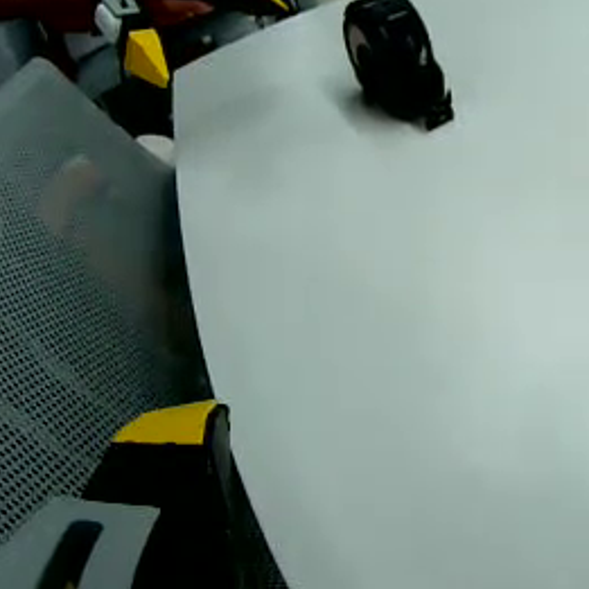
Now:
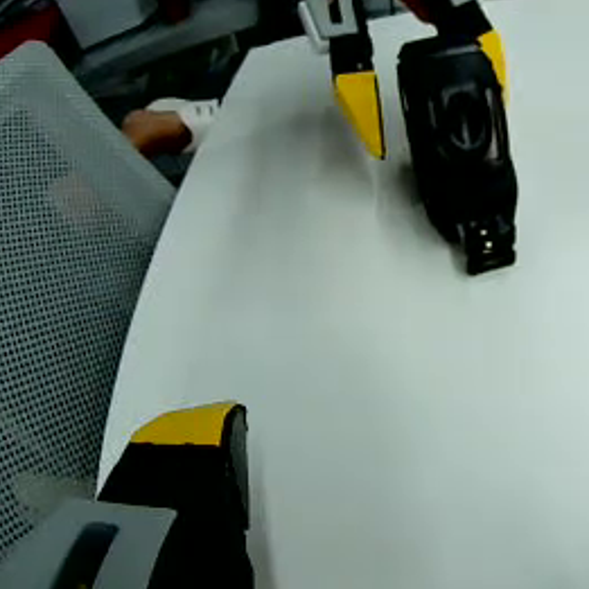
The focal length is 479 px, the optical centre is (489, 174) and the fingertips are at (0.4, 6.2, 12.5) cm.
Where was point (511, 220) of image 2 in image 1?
[440, 104]
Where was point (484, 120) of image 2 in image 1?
[414, 29]
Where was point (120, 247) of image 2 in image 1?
[141, 227]
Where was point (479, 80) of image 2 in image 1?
[406, 8]
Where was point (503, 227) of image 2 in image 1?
[436, 109]
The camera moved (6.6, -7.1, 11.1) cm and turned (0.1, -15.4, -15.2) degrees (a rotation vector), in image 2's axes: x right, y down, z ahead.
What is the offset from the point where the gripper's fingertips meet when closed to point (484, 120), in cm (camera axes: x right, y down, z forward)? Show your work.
Same point in image 1: (414, 29)
Lens distortion: small
With the camera's turn undone = (414, 29) rotated by (-0.1, 15.4, 15.2) degrees = (583, 32)
Disparity in x = 583 - 484 = 99 px
Pixels from centre = 583 - 489 = 94 px
Depth = (focal length · move right - pixels from centre · move ahead) / disparity = (479 · 6.6 - 94 · 11.1) / 99 = (3161.4 - 1043.4) / 99 = 2118 / 99 = 21.4 cm
Right of the camera = (x - centre x) · depth / focal length = (484 - 489) · 21.4 / 479 = -0.2 cm
Down from the camera = (y - centre y) · depth / focal length = (120 - 174) · 21.4 / 479 = -2.4 cm
Offset = (right, down, depth) - fingertips = (-0.2, -2.4, 21.4) - (0.4, 6.2, 12.5) = (-0.6, -8.6, 8.9) cm
Between the fingers? no
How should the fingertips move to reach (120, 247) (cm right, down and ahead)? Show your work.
Same point in image 1: (141, 227)
Lens distortion: too large to triangulate
Depth ≈ 23.8 cm
Right of the camera ≈ -23.6 cm
Down from the camera ≈ 4.7 cm
Offset = (right, down, depth) - fingertips = (-23.6, 4.7, 23.8) - (0.4, 6.2, 12.5) = (-24.0, -1.5, 11.3) cm
Between the fingers? no
